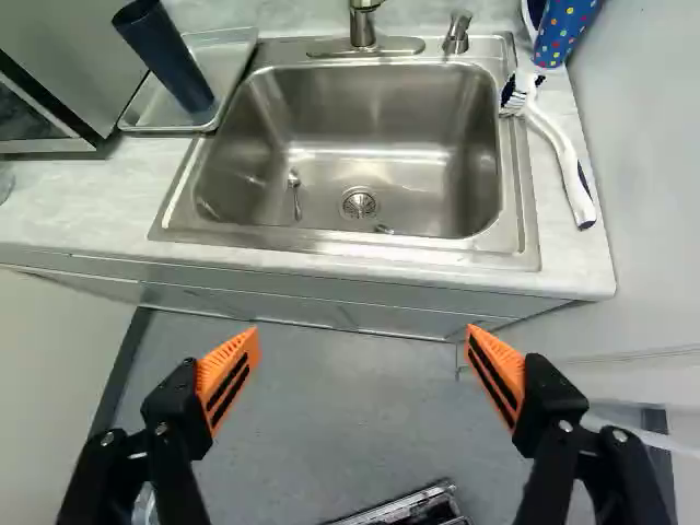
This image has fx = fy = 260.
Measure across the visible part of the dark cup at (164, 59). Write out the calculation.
True size ≈ 7.3 cm
Edges: (152, 69), (184, 44)
Size in the image = √((184 - 152)² + (69 - 44)²) = 41 px
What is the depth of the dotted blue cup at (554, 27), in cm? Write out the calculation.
True size ≈ 6.9 cm
Edges: (541, 23), (579, 36)
Size in the image = √((579 - 541)² + (36 - 23)²) = 40 px
Distance from the camera = focal length · true size / size in the image = 260 · 6.9 / 40 = 44.9 cm
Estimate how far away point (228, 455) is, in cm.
108.2
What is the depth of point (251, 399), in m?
1.151
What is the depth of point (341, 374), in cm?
115.4
